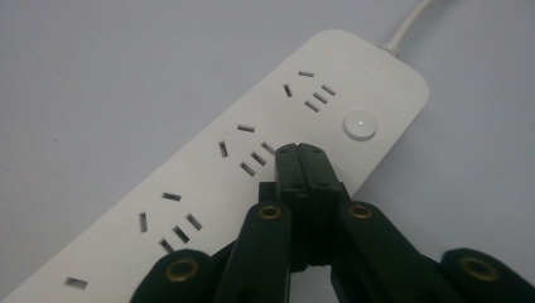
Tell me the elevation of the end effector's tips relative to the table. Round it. 3 cm.
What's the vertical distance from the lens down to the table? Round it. 14 cm.
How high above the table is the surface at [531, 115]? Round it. 0 cm.
